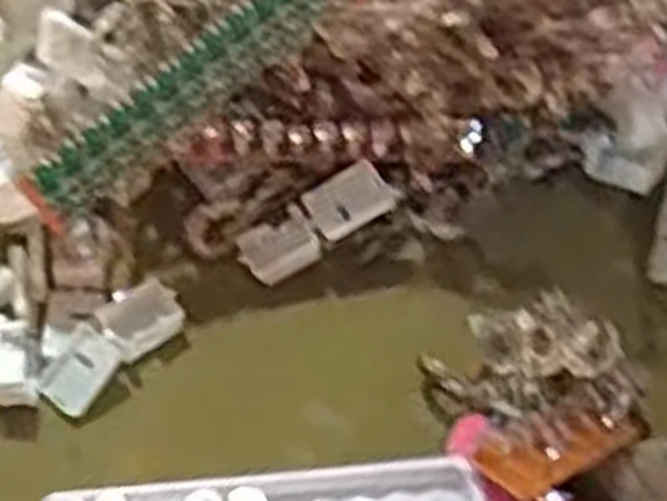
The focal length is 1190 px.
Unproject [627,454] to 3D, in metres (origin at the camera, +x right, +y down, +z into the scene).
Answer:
(0.092, 0.065, 0.393)

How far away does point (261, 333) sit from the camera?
1.359ft

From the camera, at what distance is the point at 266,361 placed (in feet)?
1.339

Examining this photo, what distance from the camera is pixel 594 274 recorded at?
0.441 metres

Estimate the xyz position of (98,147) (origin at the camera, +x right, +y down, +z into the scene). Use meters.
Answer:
(-0.077, -0.033, 0.384)

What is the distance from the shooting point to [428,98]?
0.424 meters

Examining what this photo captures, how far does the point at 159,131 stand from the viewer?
1.267 feet

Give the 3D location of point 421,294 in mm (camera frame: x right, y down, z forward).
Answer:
(30, 16, 431)

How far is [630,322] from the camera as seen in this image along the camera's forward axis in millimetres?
432

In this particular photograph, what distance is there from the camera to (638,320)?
43.2 centimetres

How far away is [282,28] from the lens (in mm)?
387

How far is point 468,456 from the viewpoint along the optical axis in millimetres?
359
